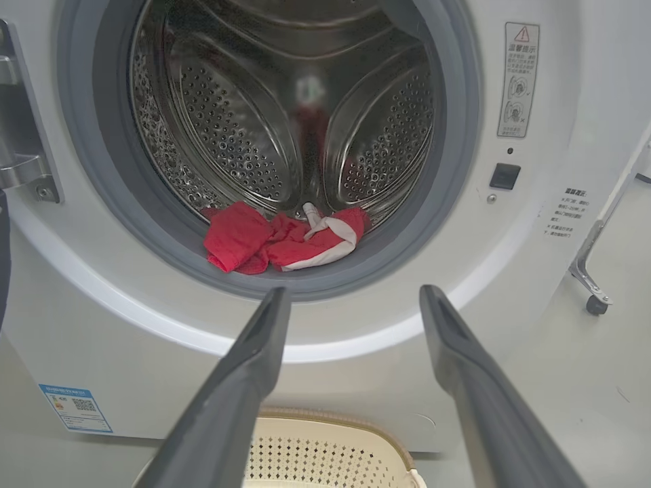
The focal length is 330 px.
What is the depth value of the grey gasket seen at (102, 186)? I need it in mm.
283 millimeters
Taking 700 millimeters as the threshold, is the surface at (521, 330) beyond it from the camera?
No
Find the depth of the steel drum seen at (234, 135). I need it in mm.
550 millimeters
the depth at the surface at (310, 375)? I need it in mm.
385 millimeters
500 millimeters — is the surface at (648, 93) closer than that to the camera?
Yes
Of the surface at (112, 104) and the surface at (82, 327), which one is farther from the camera?
The surface at (82, 327)
Work out how far the steel drum seen at (234, 135) is from the grey gasket seen at (102, 186). I need it in mm.
300 millimeters
How far does the camera sit from the surface at (312, 306)? I need it in mm.
356 millimeters
